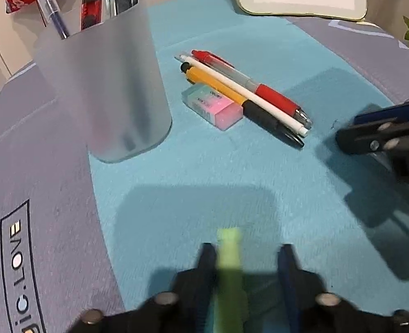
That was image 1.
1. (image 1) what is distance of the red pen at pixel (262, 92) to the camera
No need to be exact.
7 inches
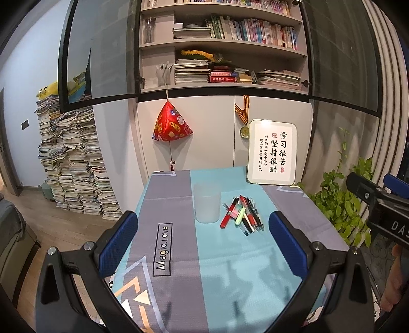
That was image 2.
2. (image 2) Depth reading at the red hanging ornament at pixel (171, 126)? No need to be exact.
26 inches
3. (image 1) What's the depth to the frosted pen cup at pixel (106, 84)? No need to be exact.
5 inches
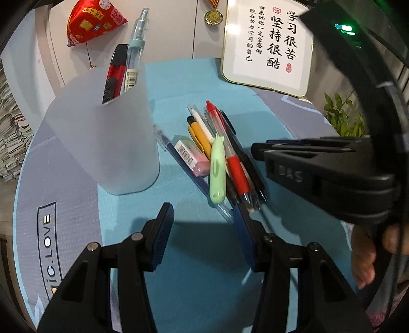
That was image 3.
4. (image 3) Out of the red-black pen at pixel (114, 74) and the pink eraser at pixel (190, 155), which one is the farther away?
The pink eraser
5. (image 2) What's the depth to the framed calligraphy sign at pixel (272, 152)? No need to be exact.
22 inches
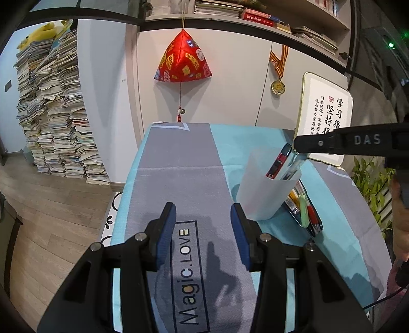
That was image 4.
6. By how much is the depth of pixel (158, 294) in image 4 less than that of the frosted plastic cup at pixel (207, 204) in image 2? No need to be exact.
10 inches
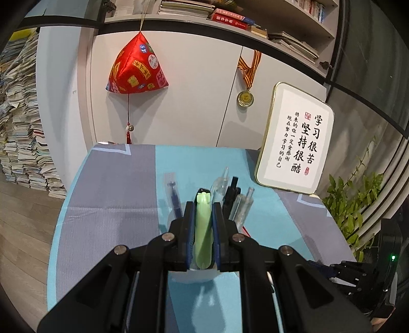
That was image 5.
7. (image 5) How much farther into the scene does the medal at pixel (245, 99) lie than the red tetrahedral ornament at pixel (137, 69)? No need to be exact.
9 inches
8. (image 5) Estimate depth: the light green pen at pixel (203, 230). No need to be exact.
4 inches
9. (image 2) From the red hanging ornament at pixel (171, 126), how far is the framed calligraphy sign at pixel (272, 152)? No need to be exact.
17 inches
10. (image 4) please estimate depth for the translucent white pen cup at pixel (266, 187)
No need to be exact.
7 inches
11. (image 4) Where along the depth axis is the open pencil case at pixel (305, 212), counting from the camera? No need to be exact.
9 inches
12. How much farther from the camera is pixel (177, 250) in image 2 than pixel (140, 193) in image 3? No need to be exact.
8 inches
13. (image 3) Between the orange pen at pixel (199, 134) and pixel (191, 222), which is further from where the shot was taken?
The orange pen at pixel (199, 134)
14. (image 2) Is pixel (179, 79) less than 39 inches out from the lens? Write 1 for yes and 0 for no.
1
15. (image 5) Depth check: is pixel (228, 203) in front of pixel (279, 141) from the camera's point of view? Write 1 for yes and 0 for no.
1
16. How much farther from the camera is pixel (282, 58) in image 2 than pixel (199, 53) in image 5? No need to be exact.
16 inches
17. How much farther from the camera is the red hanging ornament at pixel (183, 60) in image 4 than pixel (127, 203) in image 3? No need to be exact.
9 inches
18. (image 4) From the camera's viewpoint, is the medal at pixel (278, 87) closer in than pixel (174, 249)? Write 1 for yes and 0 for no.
0
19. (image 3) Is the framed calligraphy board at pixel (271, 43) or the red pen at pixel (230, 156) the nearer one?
The red pen
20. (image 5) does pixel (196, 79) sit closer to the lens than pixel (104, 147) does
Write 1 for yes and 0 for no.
0
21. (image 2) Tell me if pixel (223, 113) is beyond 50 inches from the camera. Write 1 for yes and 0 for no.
0
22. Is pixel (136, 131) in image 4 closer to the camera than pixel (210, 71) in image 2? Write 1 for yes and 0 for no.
1
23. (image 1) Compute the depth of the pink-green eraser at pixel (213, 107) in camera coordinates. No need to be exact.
7 inches
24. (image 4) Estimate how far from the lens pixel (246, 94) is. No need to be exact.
24 inches
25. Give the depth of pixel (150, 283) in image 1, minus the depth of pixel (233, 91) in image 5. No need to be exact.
-16 inches
